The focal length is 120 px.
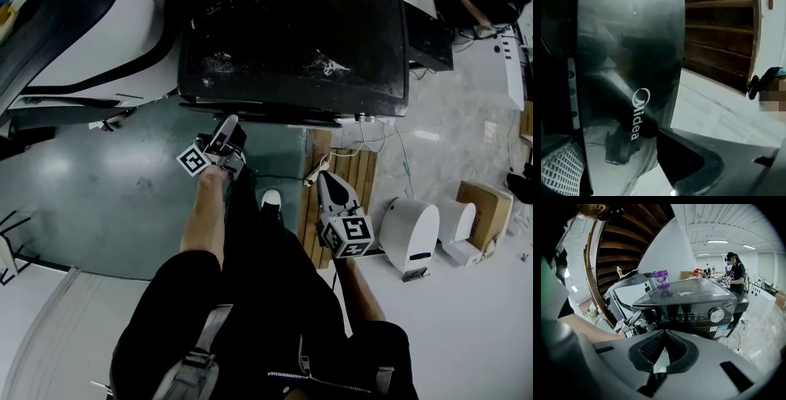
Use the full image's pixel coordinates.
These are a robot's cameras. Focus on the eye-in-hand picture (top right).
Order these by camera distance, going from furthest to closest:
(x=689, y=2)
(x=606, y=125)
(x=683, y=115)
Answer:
(x=683, y=115)
(x=689, y=2)
(x=606, y=125)

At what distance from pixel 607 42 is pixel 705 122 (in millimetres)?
2033

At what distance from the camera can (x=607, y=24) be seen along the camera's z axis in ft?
0.163

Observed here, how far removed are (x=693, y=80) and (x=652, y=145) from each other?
191.5cm

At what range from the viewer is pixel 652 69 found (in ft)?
0.270

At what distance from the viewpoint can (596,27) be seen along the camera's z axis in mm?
47

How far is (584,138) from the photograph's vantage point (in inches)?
2.48

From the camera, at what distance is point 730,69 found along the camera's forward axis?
150.3cm

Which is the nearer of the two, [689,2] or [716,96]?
[689,2]

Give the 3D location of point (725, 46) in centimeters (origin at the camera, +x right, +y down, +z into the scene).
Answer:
(74.8, -55.3, 131.5)

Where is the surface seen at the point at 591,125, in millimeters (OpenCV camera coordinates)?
(-43, 19, 65)

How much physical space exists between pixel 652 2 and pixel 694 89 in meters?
1.957

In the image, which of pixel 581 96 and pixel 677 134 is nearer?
pixel 581 96

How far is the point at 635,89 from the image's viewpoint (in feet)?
0.256

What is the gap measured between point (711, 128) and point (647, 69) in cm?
213.3

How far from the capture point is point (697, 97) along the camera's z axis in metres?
1.950

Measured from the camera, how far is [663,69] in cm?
9.0
